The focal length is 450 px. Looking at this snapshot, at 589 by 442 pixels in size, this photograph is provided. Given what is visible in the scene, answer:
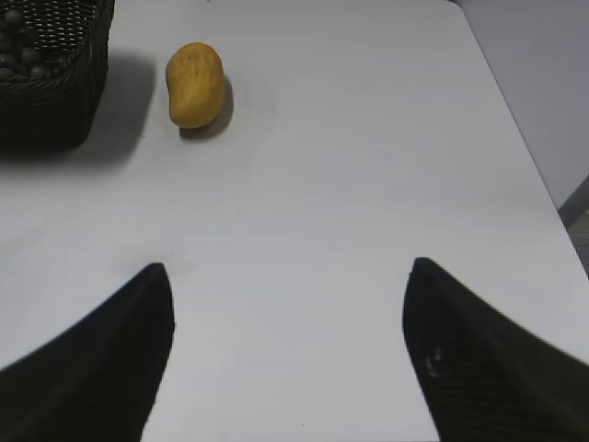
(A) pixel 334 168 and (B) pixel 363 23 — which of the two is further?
(B) pixel 363 23

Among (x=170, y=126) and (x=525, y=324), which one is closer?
(x=525, y=324)

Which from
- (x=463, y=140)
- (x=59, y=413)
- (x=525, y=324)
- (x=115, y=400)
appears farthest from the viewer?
(x=463, y=140)

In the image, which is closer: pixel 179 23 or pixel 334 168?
pixel 334 168

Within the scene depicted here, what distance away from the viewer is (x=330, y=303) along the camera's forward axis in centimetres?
36.0

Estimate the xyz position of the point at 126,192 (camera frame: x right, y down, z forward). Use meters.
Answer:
(-0.159, -0.011, 0.424)

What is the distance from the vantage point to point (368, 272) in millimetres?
378

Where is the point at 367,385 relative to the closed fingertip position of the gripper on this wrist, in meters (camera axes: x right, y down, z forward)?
(0.052, 0.103, 0.201)

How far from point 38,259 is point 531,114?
0.496 m

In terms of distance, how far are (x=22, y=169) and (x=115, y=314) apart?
1.375ft

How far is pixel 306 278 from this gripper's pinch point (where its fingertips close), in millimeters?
255

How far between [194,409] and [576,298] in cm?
30.7

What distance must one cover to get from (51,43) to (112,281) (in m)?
0.288

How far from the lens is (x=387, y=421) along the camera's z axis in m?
0.308

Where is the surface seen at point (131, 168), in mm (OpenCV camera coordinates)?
(-161, -35, 441)

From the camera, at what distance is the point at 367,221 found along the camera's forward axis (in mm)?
408

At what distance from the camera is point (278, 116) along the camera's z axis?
485 mm

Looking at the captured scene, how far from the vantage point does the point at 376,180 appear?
1.431 ft

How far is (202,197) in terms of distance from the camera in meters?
0.421

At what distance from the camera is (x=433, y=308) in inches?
4.02

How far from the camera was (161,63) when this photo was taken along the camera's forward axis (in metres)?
0.533

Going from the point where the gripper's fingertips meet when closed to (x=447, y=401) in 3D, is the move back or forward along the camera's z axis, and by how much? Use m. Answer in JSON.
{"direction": "back", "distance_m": 0.023}

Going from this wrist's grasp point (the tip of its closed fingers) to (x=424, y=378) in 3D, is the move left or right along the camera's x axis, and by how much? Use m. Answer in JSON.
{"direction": "right", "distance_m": 0.032}

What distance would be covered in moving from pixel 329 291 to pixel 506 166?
0.746ft

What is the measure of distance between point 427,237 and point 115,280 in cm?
26.8

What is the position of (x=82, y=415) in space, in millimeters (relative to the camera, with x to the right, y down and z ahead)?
(-33, 33, 70)

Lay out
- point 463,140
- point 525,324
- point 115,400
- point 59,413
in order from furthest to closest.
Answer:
point 463,140, point 525,324, point 115,400, point 59,413
